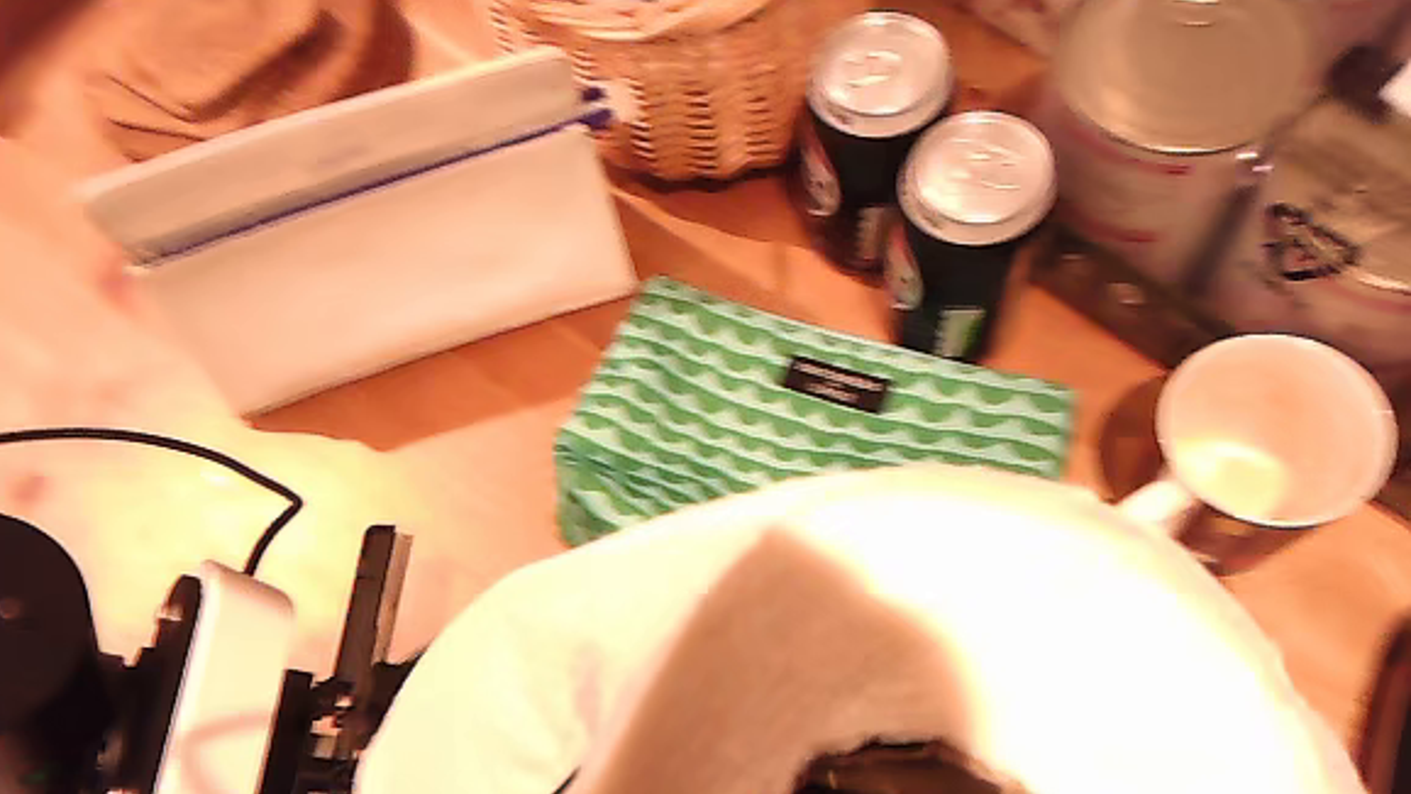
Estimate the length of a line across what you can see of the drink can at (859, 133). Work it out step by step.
True size ≈ 11.3 cm
Edges: (816, 240), (909, 14)
Size in pixels = √((909 - 816)² + (240 - 14)²) = 244 px
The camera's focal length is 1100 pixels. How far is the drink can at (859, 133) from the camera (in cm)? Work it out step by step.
Distance = focal length × true size / size in pixels = 1100 × 11.3 / 244 = 50.9 cm
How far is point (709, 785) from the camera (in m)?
0.10
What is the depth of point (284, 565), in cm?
56.1
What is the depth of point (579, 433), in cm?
52.1
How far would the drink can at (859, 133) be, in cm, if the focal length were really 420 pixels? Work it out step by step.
Distance = focal length × true size / size in pixels = 420 × 11.3 / 244 = 19.5 cm
